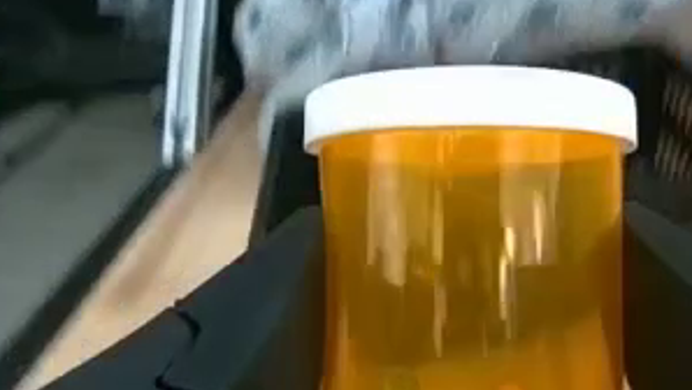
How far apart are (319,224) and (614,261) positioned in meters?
0.038

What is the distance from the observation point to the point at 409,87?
0.087m

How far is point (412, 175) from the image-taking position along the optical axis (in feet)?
0.284

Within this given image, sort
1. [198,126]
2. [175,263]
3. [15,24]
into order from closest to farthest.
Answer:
[175,263], [198,126], [15,24]

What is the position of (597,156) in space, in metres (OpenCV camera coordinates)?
(0.030, -0.005, 0.089)

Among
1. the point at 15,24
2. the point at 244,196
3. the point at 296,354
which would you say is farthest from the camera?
the point at 15,24

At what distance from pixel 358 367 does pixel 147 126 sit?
43.0 centimetres

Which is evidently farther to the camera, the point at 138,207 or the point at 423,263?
the point at 138,207

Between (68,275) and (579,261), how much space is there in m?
0.287

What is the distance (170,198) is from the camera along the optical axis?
376 millimetres

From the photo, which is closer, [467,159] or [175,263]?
[467,159]

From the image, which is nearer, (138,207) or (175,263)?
(175,263)

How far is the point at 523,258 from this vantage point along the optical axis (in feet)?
0.279

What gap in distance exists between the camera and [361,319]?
0.297ft

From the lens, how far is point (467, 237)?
0.085m

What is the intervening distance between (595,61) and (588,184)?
216mm

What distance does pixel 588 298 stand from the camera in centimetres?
8.8

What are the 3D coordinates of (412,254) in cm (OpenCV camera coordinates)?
(0.8, 0.7, 8.7)

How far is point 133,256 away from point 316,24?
132mm

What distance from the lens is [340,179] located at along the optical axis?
0.306ft

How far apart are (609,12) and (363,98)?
0.272 metres

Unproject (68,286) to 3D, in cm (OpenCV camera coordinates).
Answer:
(-11.2, 3.7, 32.4)

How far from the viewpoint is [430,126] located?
0.085m
